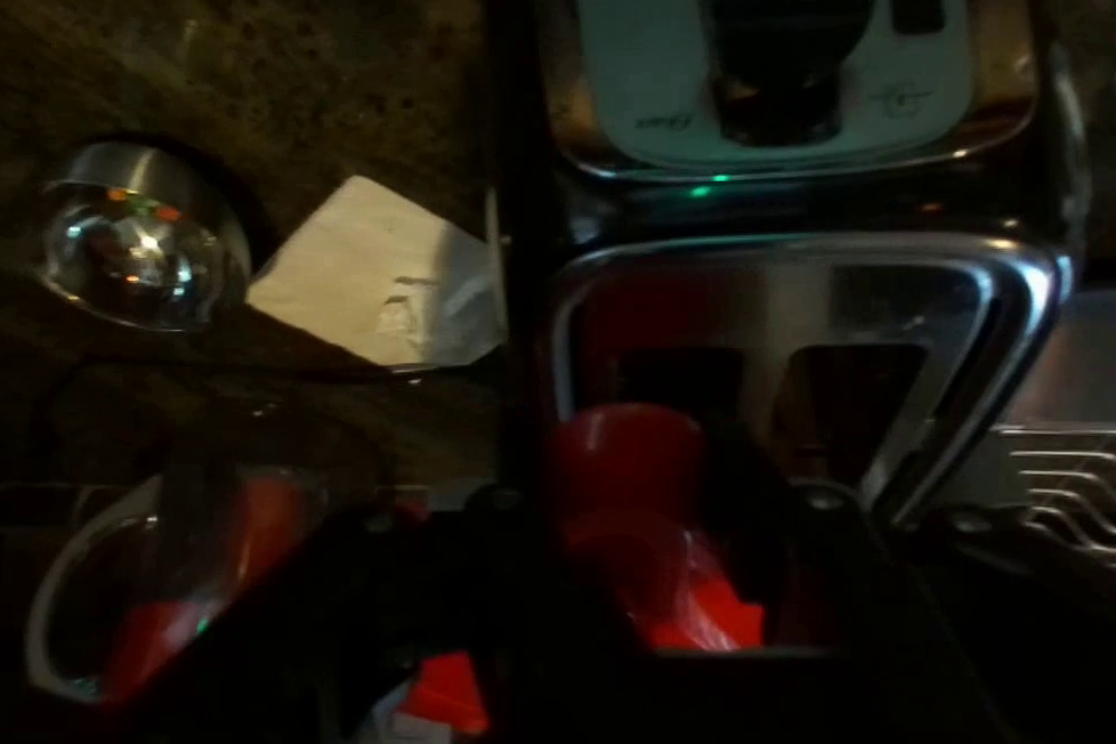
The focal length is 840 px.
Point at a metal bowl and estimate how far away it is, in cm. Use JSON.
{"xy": [134, 228], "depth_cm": 43.3}
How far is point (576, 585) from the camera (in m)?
0.098
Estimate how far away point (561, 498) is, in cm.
15.0
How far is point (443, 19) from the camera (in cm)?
35.9
